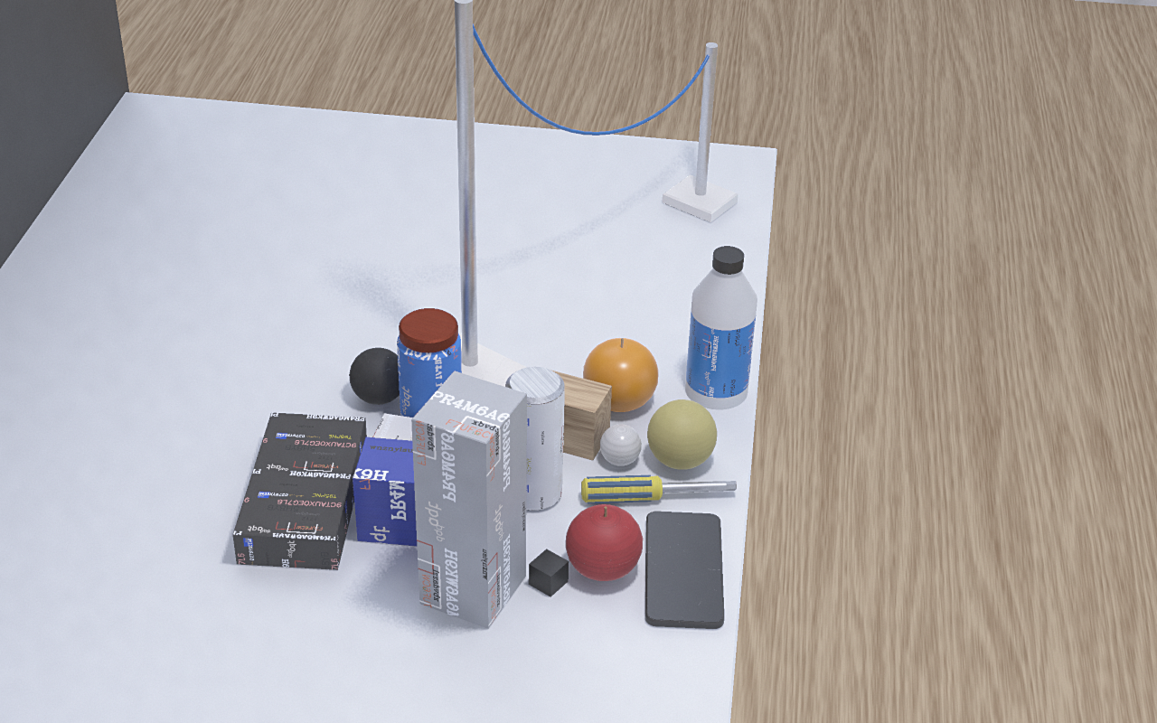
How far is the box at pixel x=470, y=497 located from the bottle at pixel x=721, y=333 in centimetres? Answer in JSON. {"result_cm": 38}
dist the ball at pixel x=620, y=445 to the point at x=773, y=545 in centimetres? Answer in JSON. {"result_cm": 126}
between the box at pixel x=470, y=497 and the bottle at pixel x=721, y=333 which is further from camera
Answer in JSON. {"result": "bottle"}
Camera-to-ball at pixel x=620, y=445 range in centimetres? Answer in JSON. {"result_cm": 164}
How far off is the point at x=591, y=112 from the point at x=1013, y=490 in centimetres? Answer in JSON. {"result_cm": 147}
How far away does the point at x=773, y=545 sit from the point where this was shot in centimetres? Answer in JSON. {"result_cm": 285}
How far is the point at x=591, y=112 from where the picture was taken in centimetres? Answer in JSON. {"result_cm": 399}
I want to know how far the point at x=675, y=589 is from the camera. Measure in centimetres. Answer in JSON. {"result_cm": 152}
